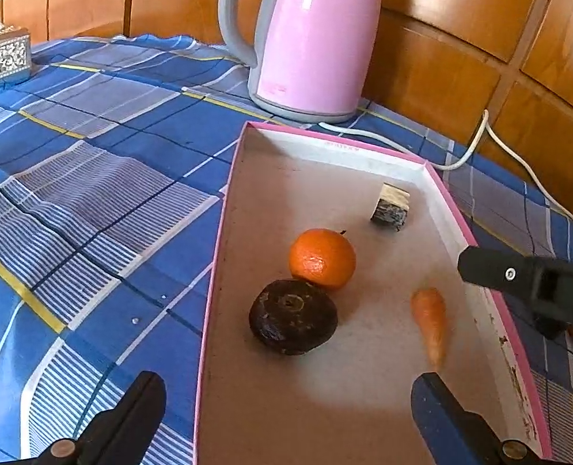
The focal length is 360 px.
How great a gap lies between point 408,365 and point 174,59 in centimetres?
57.6

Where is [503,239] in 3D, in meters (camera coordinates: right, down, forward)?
(0.236, 0.001, 0.334)

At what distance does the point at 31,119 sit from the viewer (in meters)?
0.334

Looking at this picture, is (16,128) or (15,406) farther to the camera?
(16,128)

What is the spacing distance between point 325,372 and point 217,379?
56 millimetres

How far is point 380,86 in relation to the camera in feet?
1.726

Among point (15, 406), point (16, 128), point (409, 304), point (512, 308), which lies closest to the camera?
point (15, 406)

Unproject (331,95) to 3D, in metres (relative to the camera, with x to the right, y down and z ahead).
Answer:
(0.052, -0.161, 0.391)

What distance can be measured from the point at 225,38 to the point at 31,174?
0.250m

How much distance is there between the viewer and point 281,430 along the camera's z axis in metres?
0.146

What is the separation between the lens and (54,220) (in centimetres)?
21.3

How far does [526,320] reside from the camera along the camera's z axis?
249 millimetres

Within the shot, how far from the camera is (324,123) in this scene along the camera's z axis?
408mm

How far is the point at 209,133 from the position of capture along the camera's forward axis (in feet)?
1.149

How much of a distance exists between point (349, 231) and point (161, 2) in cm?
66.9

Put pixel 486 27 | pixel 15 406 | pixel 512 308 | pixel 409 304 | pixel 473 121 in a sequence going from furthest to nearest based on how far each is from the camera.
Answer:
pixel 473 121, pixel 486 27, pixel 512 308, pixel 409 304, pixel 15 406

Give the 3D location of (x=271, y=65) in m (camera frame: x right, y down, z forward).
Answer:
(-0.017, -0.193, 0.375)

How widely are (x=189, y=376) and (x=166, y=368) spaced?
0.48 inches

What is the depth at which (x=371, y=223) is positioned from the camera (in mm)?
279

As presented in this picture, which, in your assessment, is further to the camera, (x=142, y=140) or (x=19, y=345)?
(x=142, y=140)

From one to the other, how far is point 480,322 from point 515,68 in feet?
1.406

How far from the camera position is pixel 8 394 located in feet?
0.451

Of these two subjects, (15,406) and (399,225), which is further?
(399,225)
